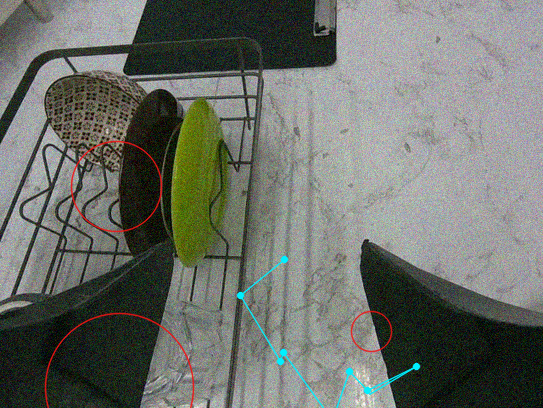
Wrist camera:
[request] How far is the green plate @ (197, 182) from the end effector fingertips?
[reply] Approximately 118 mm.
